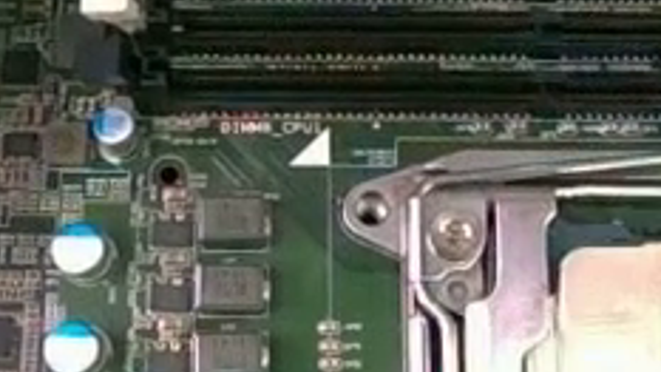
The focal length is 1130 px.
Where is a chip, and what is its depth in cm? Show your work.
Pixel: (234, 220)
Opposite edges: (197, 221), (268, 221)
Span in the image = 268 − 197 = 71 px
True span ≈ 1.1 cm
Depth = focal length × true span / span in the image = 1130 × 1.1 / 71 = 17.5 cm
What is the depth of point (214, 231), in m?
0.170
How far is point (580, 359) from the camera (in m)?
0.165
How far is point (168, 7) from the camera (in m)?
0.179
